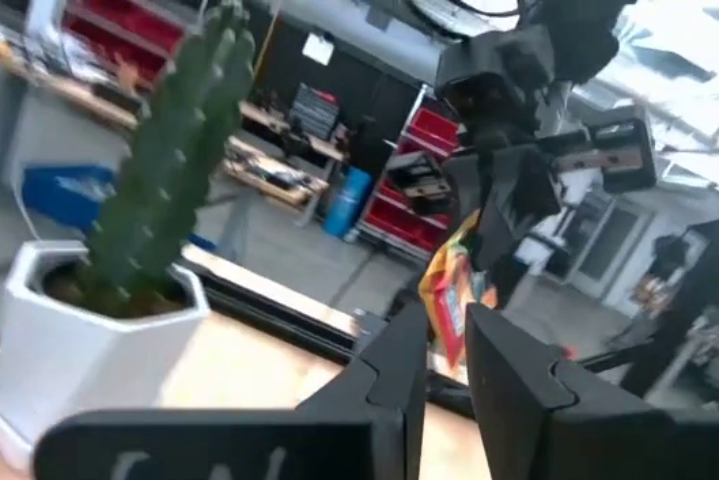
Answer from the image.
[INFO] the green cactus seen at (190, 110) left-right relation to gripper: Left.
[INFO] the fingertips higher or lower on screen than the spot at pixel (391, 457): Higher.
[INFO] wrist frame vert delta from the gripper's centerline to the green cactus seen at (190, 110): 1.7 in up.
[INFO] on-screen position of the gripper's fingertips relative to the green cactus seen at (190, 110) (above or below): Below.
